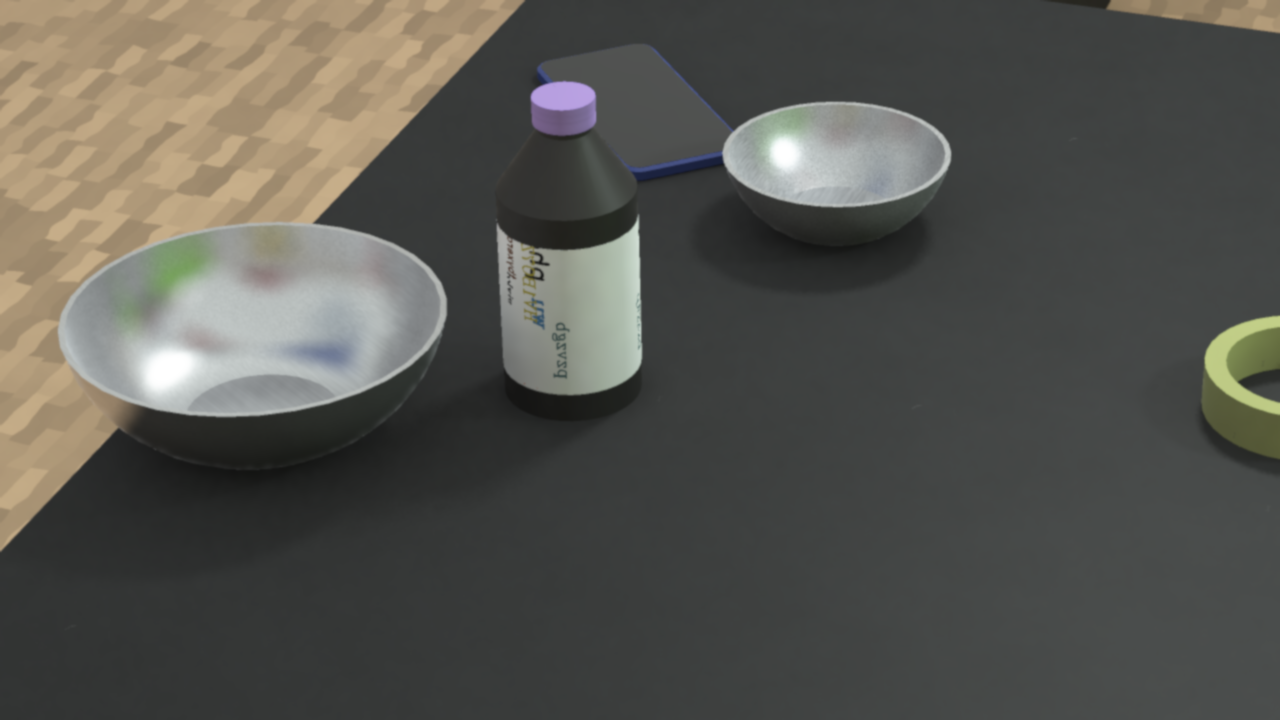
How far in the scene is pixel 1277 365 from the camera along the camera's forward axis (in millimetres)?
1679

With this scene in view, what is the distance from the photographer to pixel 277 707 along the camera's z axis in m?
1.458

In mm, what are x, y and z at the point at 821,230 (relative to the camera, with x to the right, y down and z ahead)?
(93, -67, 1763)

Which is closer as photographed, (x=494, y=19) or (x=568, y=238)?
(x=568, y=238)

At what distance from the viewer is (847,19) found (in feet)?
6.677

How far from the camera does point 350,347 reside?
5.542ft

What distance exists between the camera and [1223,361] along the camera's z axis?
1.641m

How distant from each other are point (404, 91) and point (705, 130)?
4.948 feet

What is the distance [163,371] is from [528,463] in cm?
19.4

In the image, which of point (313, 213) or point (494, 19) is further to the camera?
point (494, 19)

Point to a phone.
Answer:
(645, 110)

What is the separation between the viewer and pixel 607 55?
1.980 metres

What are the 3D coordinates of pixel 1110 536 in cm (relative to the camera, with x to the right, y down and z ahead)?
(21.4, 8.0, 155.7)

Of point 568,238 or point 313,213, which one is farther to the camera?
point 313,213

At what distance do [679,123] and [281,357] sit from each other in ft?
1.036

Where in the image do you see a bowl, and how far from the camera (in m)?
(254, 341), 1.701 m

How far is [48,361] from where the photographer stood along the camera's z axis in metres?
2.938

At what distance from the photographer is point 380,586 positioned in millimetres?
1534

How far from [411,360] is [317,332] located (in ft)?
0.411
